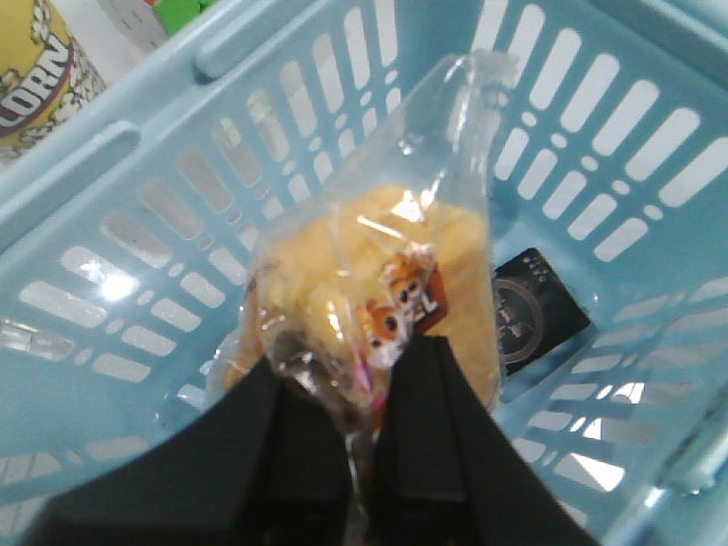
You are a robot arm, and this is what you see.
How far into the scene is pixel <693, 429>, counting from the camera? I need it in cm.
16.1 cm or so.
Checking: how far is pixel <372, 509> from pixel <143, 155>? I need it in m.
About 0.166 m.
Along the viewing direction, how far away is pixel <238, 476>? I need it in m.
It's 0.070 m away.
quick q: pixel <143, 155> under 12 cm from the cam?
no
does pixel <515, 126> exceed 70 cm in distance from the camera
no
